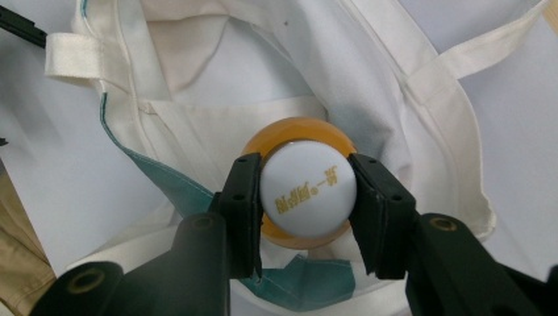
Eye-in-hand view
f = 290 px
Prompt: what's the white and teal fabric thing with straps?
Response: a cloth tote bag

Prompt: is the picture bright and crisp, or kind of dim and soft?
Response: a bit dim and soft

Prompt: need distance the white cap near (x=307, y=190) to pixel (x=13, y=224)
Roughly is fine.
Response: About 40 centimeters.

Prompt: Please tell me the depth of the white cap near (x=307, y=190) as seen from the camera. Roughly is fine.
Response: About 9 centimeters.

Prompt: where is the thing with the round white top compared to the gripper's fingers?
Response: it's between the two black gripper fingers, over the open bag.

